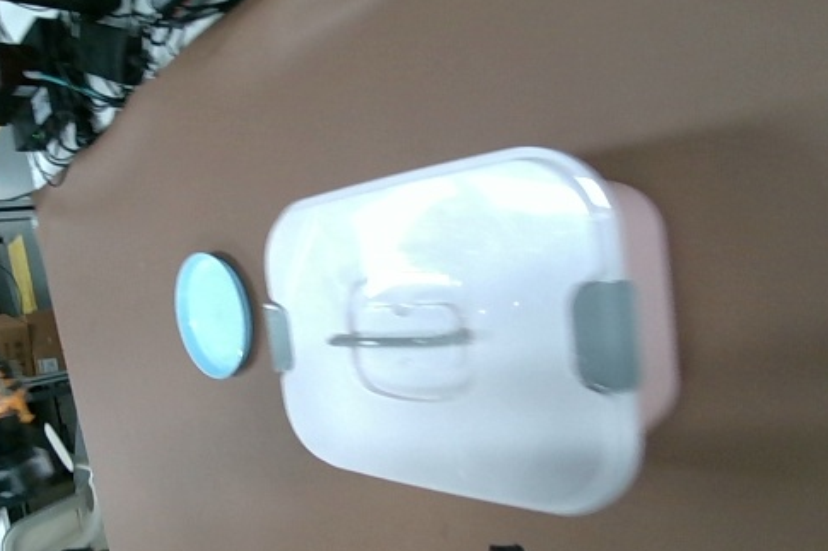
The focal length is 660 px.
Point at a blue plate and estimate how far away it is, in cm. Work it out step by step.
Pixel: (209, 292)
Endpoints: (205, 253), (221, 377)
Span in the image = sqrt((221 - 205)^2 + (377 - 253)^2) = 125 px
True span ≈ 18.1 cm
Distance from the camera = focal length * true span / span in the image = 660 * 18.1 / 125 = 95.6 cm
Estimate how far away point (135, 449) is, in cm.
128.3
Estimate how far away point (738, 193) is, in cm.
45.3
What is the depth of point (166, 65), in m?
0.98
